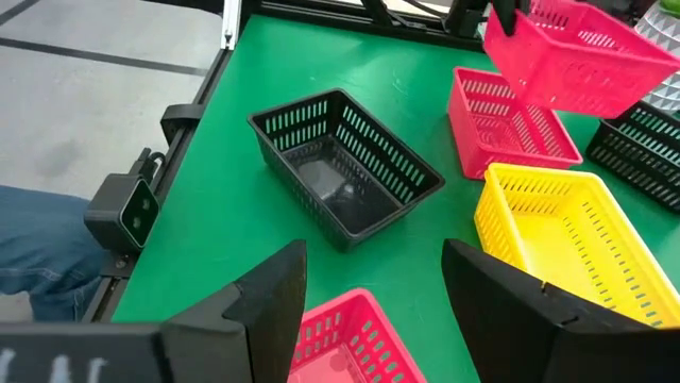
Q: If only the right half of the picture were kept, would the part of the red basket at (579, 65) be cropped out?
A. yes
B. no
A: B.
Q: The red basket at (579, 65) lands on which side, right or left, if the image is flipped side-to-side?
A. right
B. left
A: B.
